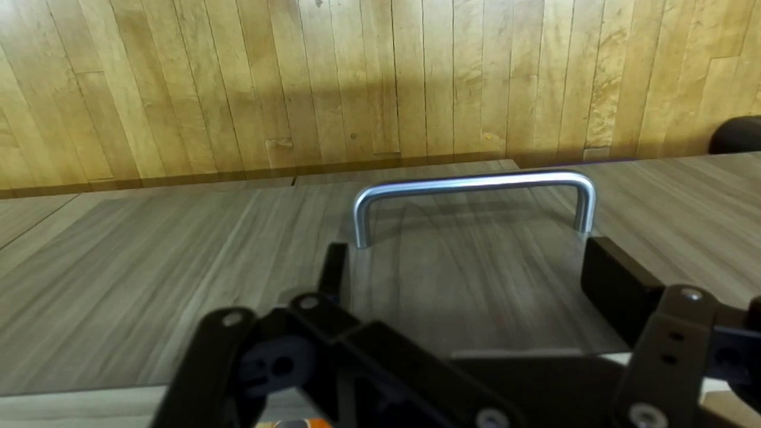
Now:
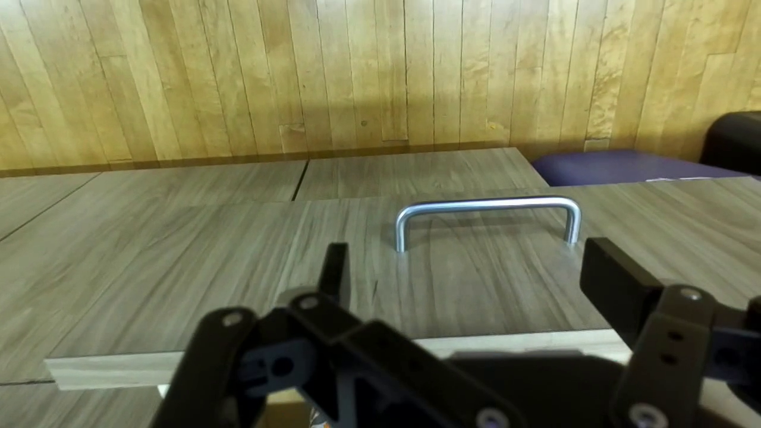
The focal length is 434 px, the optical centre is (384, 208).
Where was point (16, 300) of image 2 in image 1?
out of view
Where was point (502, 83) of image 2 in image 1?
[497, 92]
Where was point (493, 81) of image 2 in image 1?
[487, 90]
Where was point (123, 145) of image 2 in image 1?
[103, 164]
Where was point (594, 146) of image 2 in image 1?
[594, 155]
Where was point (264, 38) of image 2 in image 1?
[246, 50]
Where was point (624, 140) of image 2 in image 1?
[625, 148]
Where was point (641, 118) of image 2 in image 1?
[642, 125]
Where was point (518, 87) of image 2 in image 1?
[513, 96]
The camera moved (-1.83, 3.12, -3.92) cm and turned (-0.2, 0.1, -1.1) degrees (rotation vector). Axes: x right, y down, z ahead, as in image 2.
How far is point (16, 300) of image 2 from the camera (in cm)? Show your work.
Same point in image 1: out of view, so can't triangulate
Estimated depth ≈ 52.6 cm
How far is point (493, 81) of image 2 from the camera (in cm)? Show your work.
Same point in image 1: (487, 90)
Lens distortion: small
Corrected for the turn = (487, 90) rotated by (0.2, -0.1, 1.1) degrees = (489, 90)
Parallax in y = 90 - 81 = 9 px, too small to triangulate
Estimated depth ≈ 93.5 cm
